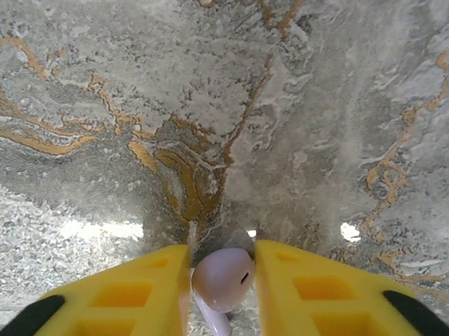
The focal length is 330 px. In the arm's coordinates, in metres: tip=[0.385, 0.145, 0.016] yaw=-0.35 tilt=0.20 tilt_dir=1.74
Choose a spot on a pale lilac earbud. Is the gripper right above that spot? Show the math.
Pale lilac earbud: at (218, 281)
Spot straight below the gripper: (222, 257)
Gap right in the picture ≈ 0.000 m
Gap up in the picture ≈ -0.002 m
Picture right, in the arm's axes = (cos(yaw), sin(yaw)) = (cos(-0.35), sin(-0.35)) = (0.939, -0.343)
Picture up, in the arm's axes = (-sin(yaw), cos(yaw)) = (0.343, 0.939)
Move = gap right × picture right + gap up × picture up = 0.000 × (0.939, -0.343) + (-0.002) × (0.343, 0.939) = (-0.001, -0.002) m
Target = tip + move = (0.385, 0.145) + (-0.001, -0.002) = (0.384, 0.143) m
Length of the move = √((-0.001)² + (-0.002)²) = 0.002 m
Lined up (within 0.02 m)? 0.002 < 0.02, so yes
